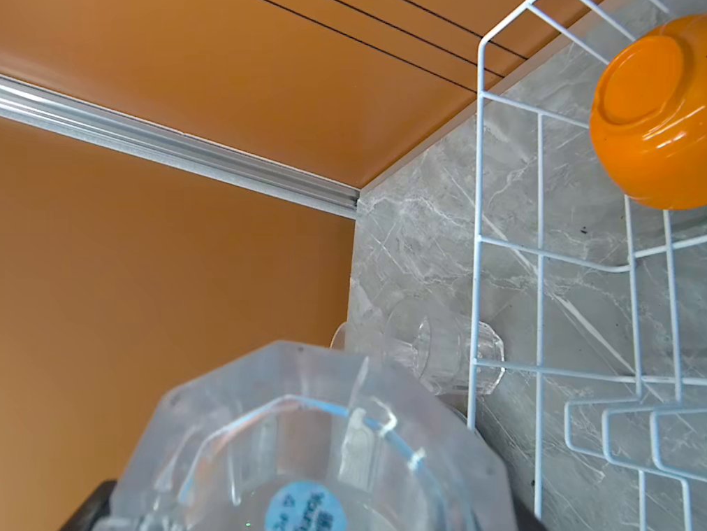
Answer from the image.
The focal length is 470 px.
- Depth to the orange bowl at (x=703, y=110), please.
- roughly 27.6 cm
- Depth to the point at (x=125, y=368), please.
- roughly 67.1 cm
- Depth to the point at (x=75, y=236), please.
- roughly 67.0 cm
- Depth to the point at (x=461, y=161), please.
- roughly 58.6 cm
- Depth to the point at (x=627, y=357), please.
- roughly 36.3 cm
- Depth to the point at (x=158, y=152), please.
- roughly 74.0 cm
- Find the depth of the point at (x=452, y=377).
- roughly 52.3 cm
- Is the point at (x=564, y=66) nearer than 100 cm to the camera or not?
- yes
